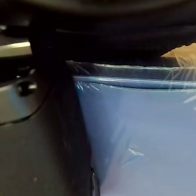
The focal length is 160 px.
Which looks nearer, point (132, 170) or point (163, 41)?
point (163, 41)

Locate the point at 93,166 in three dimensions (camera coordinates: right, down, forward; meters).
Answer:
(-0.003, 0.042, 0.096)

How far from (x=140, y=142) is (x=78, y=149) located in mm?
35

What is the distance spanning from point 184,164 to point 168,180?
0.016 meters

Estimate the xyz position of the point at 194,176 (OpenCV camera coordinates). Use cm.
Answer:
(5.7, 4.7, 9.5)

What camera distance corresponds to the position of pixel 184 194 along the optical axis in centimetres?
10.3

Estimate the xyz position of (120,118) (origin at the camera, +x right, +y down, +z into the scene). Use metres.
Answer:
(0.011, 0.010, 0.079)

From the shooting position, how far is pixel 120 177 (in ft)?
0.330

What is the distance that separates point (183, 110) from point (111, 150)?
0.043 metres

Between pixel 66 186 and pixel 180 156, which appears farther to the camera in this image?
pixel 180 156

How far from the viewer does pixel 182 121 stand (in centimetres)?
7.7

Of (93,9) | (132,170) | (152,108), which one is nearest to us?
(93,9)

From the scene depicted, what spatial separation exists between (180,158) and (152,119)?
0.104ft

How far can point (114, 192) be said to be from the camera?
0.358ft

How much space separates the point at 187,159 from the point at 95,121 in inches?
2.20

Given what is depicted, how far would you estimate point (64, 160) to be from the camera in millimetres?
60

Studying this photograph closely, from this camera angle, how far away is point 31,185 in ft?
0.200

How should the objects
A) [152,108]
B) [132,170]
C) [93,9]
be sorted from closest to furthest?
[93,9] → [152,108] → [132,170]

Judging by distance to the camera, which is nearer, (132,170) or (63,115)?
(63,115)

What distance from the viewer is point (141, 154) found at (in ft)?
0.294

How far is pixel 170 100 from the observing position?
72 mm

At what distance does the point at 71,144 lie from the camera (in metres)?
0.063
